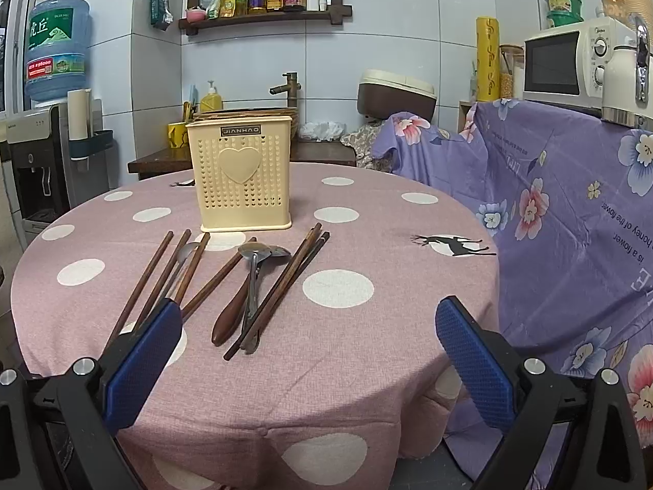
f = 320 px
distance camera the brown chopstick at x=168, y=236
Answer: 16.2 inches
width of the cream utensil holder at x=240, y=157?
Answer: 5.1 inches
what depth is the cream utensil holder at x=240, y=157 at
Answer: 15.9 inches
